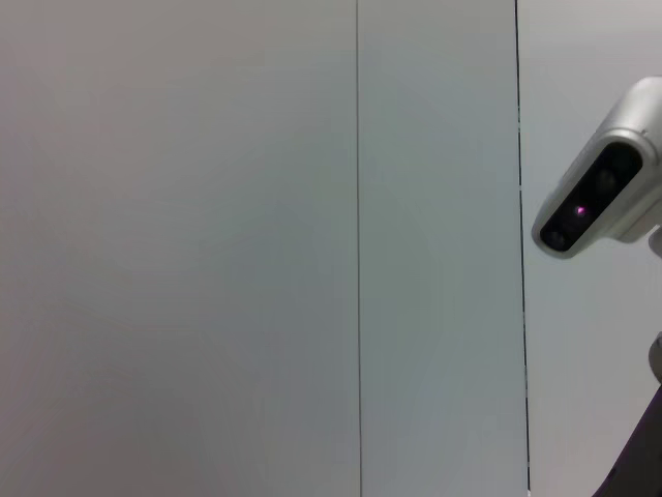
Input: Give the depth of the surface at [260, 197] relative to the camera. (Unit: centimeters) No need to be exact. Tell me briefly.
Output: Roughly 48 centimeters.
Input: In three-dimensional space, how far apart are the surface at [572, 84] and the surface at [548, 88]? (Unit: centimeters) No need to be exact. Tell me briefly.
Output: ~3 centimeters
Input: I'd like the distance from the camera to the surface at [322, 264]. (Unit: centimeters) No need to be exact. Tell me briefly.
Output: Roughly 54 centimeters from the viewpoint.
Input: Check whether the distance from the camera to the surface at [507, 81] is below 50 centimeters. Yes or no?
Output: No.
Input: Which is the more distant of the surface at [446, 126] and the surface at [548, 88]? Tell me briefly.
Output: The surface at [548, 88], it's more distant.
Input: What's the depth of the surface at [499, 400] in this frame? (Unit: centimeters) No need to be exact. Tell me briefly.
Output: About 81 centimeters.
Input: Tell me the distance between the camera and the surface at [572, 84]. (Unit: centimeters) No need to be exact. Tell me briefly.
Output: 83 centimeters, roughly.
